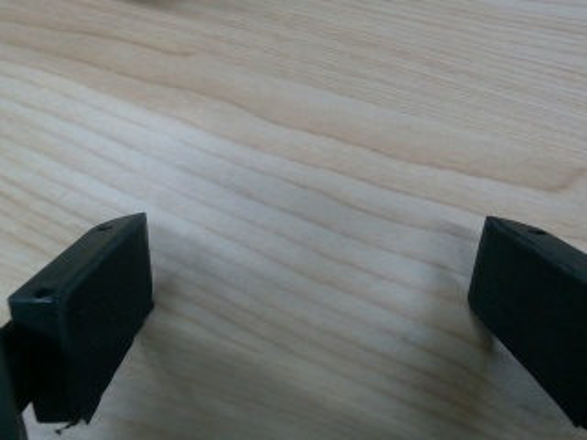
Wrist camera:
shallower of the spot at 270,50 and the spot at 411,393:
spot at 411,393
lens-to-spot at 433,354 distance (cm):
9.6
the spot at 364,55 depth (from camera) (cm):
14.3
